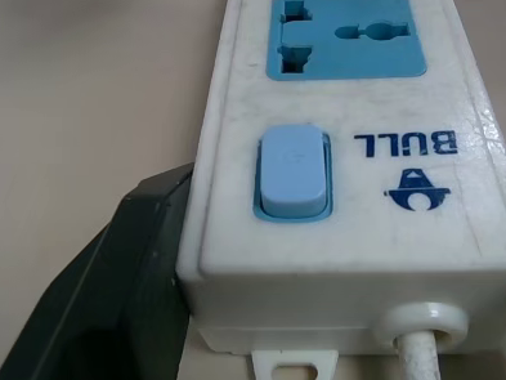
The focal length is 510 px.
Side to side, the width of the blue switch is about 1.1cm.
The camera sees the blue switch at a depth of 8.6cm.
